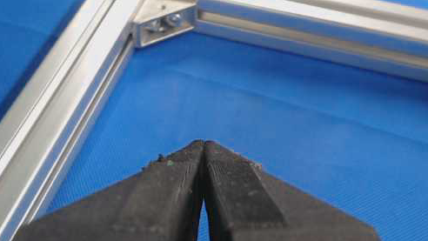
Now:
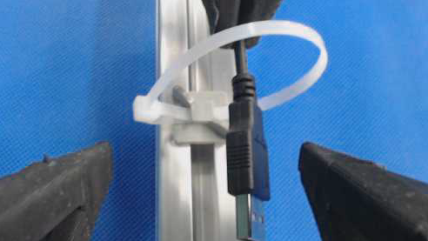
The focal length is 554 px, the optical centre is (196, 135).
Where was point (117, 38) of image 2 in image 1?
out of view
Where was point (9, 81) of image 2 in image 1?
out of view
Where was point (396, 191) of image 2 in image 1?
on the gripper
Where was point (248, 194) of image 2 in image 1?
out of view
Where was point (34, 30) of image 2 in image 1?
out of view
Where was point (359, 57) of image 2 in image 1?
out of view
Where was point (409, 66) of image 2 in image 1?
out of view
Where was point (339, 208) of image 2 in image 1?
on the gripper
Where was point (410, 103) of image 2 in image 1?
out of view
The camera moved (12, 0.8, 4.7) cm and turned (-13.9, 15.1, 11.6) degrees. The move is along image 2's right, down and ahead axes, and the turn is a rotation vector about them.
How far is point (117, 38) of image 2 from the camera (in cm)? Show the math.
Same point in image 1: out of view, so can't triangulate
Estimated depth ≈ 24.1 cm
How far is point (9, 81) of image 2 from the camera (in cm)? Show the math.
Same point in image 1: out of view, so can't triangulate
Estimated depth ≈ 22.3 cm
